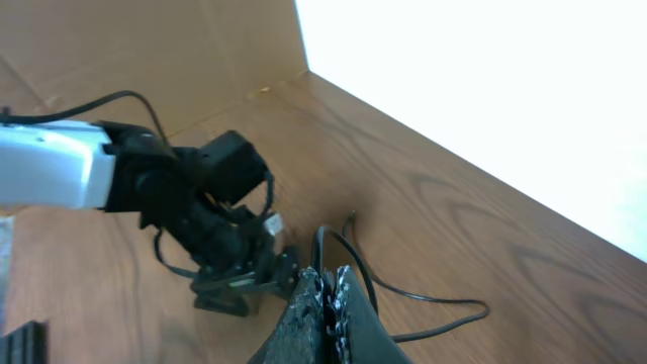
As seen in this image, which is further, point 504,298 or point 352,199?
point 352,199

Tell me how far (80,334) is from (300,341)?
1.972 ft

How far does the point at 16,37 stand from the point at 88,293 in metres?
0.482

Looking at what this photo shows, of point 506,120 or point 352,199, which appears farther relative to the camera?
point 352,199

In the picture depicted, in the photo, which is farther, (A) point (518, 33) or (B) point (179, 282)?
(B) point (179, 282)

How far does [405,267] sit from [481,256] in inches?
4.31

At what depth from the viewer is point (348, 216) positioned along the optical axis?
56.5cm

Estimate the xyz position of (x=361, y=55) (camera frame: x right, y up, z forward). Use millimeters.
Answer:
(88, 270, 705)

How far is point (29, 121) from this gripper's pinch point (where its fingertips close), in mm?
261

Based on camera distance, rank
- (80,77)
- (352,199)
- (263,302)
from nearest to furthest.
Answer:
(263,302), (352,199), (80,77)

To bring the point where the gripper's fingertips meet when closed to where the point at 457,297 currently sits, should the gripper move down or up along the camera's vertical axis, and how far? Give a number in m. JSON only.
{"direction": "down", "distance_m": 0.122}

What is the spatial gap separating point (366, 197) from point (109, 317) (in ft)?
1.500

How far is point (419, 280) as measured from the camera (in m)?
0.462

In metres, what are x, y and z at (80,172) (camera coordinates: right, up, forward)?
(-0.173, 0.006, 0.234)

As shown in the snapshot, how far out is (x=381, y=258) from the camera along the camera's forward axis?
19.56 inches

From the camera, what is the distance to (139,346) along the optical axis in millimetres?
466

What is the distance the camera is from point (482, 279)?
0.447m

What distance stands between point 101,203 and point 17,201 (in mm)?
48

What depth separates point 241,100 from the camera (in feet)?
2.922

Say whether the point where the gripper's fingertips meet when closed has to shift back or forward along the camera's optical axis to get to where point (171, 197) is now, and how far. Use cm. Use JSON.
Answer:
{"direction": "forward", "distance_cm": 19.4}

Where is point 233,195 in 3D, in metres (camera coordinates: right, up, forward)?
(-0.093, -0.016, 0.349)

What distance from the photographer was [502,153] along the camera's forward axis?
518mm

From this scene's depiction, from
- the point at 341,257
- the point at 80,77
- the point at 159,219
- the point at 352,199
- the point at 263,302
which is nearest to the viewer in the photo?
the point at 159,219

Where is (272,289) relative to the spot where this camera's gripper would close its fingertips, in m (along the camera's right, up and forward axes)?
(-0.053, -0.085, 0.266)

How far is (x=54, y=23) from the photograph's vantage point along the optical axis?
0.608m

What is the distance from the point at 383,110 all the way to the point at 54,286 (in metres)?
0.724

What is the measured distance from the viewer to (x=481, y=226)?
0.504m
